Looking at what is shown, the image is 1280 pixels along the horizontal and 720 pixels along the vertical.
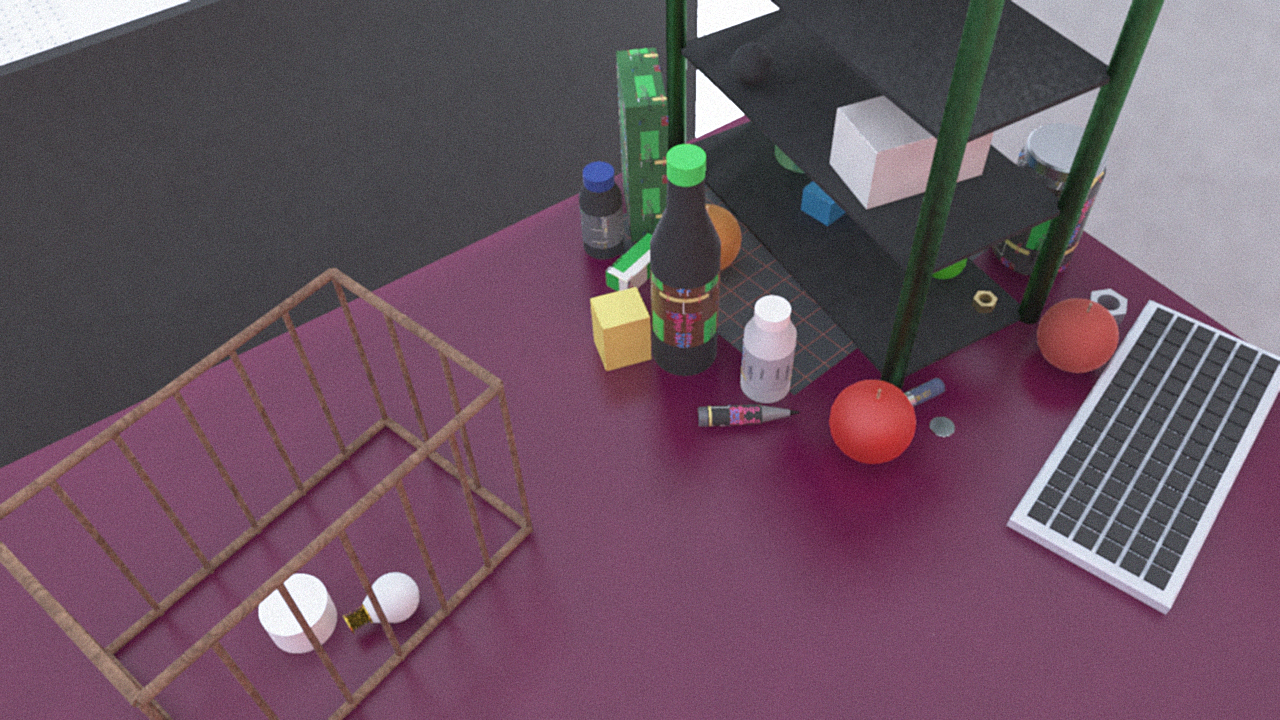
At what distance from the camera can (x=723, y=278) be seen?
103.8 centimetres

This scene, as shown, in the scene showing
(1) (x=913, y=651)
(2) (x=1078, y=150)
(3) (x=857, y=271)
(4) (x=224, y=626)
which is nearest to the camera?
(4) (x=224, y=626)

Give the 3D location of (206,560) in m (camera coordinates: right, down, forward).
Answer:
(-0.346, 0.160, 0.829)

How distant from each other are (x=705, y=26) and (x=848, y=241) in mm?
1834

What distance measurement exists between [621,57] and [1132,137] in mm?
731

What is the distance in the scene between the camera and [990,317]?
3.242ft

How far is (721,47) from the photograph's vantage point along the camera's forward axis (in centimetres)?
105.5

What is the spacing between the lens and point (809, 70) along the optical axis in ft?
3.364

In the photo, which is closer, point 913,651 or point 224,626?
point 224,626

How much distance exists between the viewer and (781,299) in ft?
2.887

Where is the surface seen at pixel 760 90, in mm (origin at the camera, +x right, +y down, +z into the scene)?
(117, -261, 1007)

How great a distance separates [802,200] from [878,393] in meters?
0.304

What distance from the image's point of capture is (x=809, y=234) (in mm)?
1068

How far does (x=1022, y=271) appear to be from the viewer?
102.0 centimetres

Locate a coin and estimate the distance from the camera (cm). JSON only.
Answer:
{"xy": [942, 427], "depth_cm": 91.1}

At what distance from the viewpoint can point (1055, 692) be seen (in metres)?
0.759

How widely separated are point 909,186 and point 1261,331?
69.8cm

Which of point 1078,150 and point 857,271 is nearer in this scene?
point 1078,150
